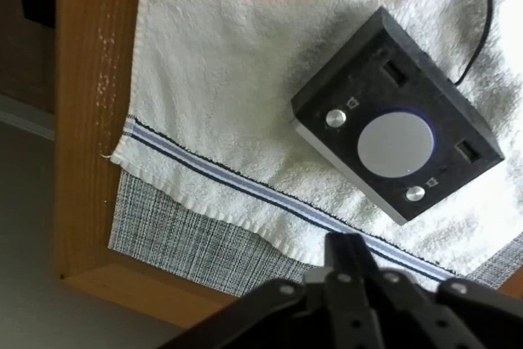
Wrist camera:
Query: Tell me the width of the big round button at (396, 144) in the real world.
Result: 4.0 cm
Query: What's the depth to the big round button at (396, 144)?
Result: 21.8 cm
